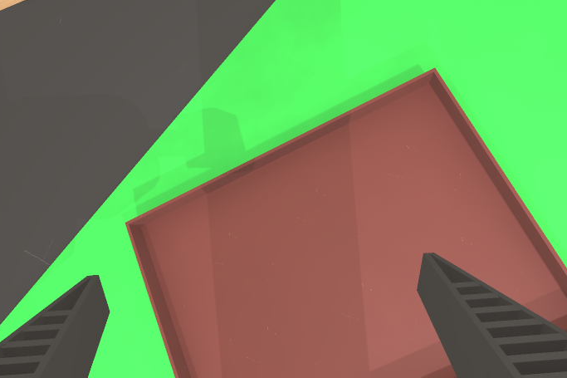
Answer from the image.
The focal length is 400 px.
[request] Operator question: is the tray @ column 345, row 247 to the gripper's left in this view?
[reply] Nope
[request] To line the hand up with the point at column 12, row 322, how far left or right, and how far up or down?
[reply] 0.251 meters to the left, 0.233 meters down
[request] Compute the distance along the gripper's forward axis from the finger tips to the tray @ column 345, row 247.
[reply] Approx. 0.186 meters
